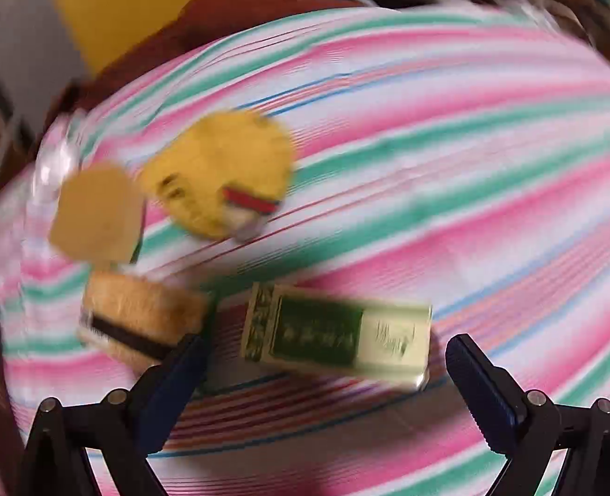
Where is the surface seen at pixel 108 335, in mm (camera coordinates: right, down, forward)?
(-112, 48, 129)

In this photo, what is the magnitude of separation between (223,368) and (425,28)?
306 mm

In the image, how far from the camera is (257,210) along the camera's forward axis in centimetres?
12.6

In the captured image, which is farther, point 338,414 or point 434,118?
point 434,118

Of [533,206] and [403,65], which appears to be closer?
[533,206]

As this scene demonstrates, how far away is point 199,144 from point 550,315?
19.7 cm

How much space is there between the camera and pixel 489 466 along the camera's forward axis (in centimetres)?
8.9

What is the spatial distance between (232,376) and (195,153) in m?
0.11

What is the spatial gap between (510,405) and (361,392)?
7.2 centimetres

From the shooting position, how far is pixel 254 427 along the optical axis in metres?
0.12

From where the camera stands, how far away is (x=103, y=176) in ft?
0.46

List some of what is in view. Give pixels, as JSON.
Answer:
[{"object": "green box", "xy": [336, 335]}]

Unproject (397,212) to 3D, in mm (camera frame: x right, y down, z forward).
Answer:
(48, -19, 144)

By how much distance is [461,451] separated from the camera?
0.10m

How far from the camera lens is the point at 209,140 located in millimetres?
117

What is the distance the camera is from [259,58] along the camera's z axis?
0.20 meters

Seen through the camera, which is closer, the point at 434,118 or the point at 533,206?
the point at 533,206

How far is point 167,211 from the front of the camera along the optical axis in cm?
12.2
